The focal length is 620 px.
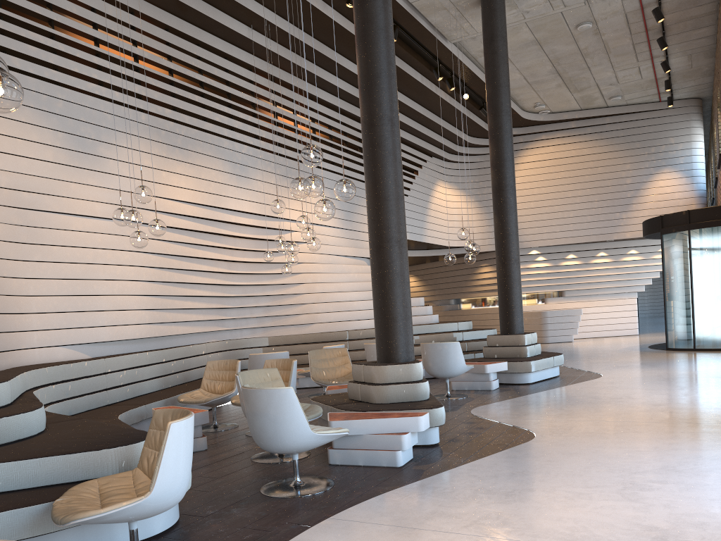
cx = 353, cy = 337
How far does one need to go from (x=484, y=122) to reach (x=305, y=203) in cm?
742

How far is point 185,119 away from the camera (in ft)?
27.9

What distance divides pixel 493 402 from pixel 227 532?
477 centimetres

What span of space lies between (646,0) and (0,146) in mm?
10219

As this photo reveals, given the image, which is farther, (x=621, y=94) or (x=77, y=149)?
(x=621, y=94)

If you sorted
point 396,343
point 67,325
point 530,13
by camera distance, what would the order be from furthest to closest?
1. point 530,13
2. point 67,325
3. point 396,343

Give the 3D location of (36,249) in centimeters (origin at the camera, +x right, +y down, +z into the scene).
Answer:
(-331, -92, 650)

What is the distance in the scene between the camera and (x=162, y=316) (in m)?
8.27

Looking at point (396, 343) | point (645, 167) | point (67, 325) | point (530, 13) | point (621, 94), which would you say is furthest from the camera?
point (645, 167)

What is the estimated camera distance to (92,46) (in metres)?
7.25

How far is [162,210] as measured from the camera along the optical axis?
8.08 m

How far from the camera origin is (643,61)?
43.5 feet

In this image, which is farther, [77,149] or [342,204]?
[342,204]

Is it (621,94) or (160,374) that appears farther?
(621,94)

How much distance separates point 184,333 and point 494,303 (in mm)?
12395

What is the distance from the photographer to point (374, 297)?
19.9 feet

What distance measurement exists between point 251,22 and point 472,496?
316 inches

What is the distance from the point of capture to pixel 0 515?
3033 millimetres

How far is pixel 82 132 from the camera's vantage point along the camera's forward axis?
7.04 metres

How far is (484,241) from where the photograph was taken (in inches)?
694

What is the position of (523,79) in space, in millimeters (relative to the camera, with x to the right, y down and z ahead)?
(3800, -5751, 13857)

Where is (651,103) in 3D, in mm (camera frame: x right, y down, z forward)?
(7743, -6065, 16110)

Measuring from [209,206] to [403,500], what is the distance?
247 inches
